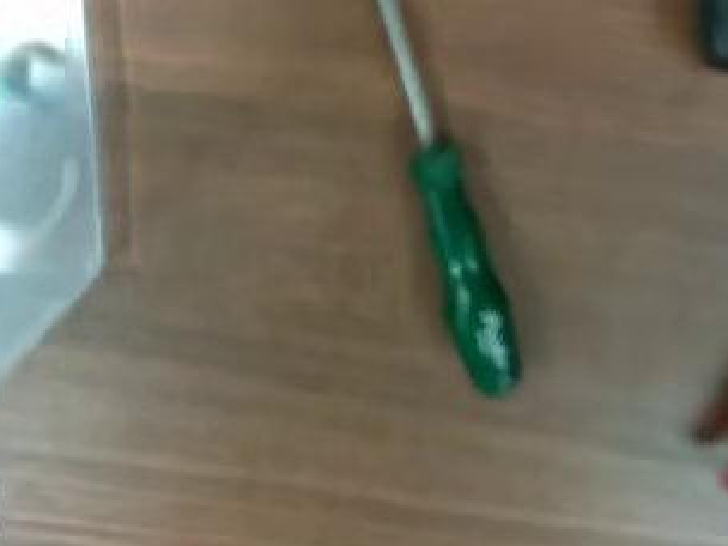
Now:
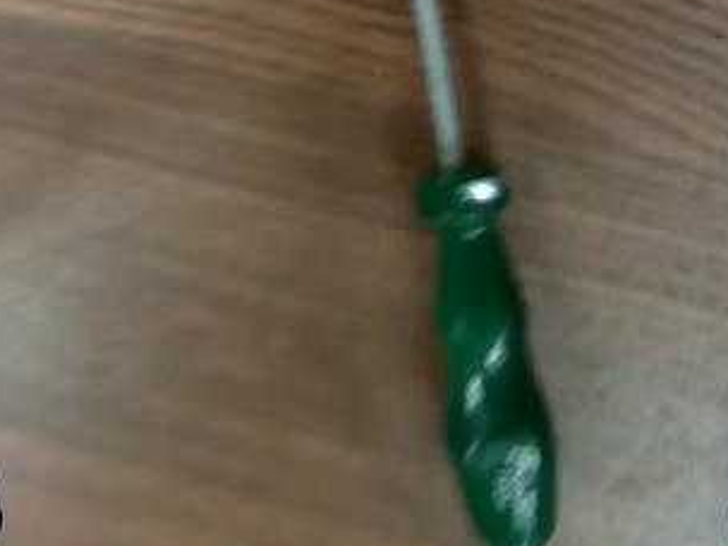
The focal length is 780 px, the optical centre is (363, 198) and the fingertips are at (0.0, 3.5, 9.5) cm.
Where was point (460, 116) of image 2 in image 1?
[431, 115]
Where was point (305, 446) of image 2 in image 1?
[356, 347]
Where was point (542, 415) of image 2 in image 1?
[504, 299]
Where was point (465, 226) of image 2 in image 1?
[440, 179]
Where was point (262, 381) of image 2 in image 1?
[324, 305]
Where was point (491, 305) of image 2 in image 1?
[463, 229]
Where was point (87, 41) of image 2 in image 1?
[206, 99]
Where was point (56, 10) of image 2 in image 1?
[187, 84]
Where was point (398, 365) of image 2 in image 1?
[411, 284]
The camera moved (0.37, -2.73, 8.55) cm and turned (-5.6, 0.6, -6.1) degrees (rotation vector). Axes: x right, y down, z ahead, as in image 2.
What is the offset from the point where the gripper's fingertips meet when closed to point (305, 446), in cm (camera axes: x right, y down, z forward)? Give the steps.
In image 1: (356, 347)
Lens distortion: small
Without the rotation = (356, 347) rotated by (5.6, -0.6, 6.1) degrees = (336, 267)
Parallax in y = 267 - 446 = -179 px
Pixels from centre = 267 - 198 = 69 px
Depth = (focal length * move down - pixels from centre * move ahead) / parallax = (780 * (-2.73) - 69 * 8.55) / (-179) = (-2129.4 - 589.95) / (-179) = -2719.35 / (-179) = 15.2 cm
Right of the camera = (x - centre x) * depth / focal length = (305 - 363) * 15.2 / 780 = -1.1 cm
Down from the camera = (y - centre y) * depth / focal length = (446 - 198) * 15.2 / 780 = 4.8 cm
Offset = (right, down, depth) - fingertips = (-1.1, 4.8, 15.2) - (0.0, 3.5, 9.5) = (-1.1, 1.3, 5.7) cm
If I closed now, would that point be between the fingertips? no
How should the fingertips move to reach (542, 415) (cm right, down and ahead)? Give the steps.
In image 1: (504, 299)
Lens distortion: small
Without the rotation = (504, 299) rotated by (5.6, -0.6, 6.1) degrees = (487, 236)
Parallax in y = 236 - 415 = -179 px
Pixels from centre = 236 - 198 = 38 px
Depth = (focal length * move down - pixels from centre * move ahead) / parallax = (780 * (-2.73) - 38 * 8.55) / (-179) = (-2129.4 - 324.9) / (-179) = -2454.3 / (-179) = 13.7 cm
Right of the camera = (x - centre x) * depth / focal length = (542 - 363) * 13.7 / 780 = 3.1 cm
Down from the camera = (y - centre y) * depth / focal length = (415 - 198) * 13.7 / 780 = 3.8 cm
Offset = (right, down, depth) - fingertips = (3.1, 3.8, 13.7) - (0.0, 3.5, 9.5) = (3.1, 0.3, 4.2) cm
If I closed now, would that point be between the fingertips? no
